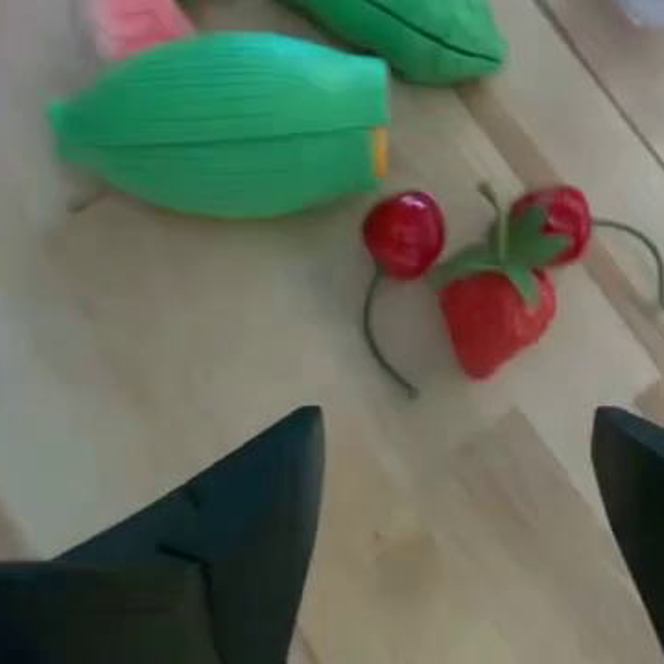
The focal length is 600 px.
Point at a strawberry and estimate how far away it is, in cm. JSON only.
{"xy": [495, 314], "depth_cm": 16.6}
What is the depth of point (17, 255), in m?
0.173
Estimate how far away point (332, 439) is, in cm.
17.4
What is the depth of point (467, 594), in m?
0.171
